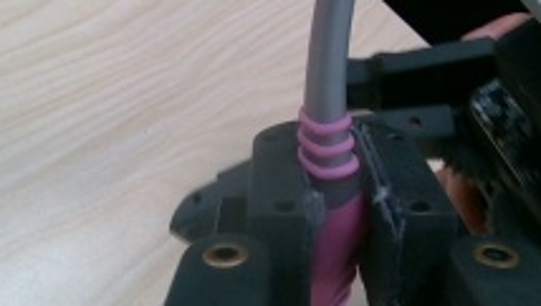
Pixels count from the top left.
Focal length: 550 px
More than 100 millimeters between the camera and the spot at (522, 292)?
no

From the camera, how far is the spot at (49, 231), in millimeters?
approx. 229 millimeters

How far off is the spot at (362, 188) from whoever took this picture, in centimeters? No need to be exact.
approx. 9 centimeters

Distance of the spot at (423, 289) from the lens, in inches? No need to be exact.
approx. 3 inches

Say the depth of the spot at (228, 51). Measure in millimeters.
approx. 349 millimeters

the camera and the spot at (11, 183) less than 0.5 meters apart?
yes

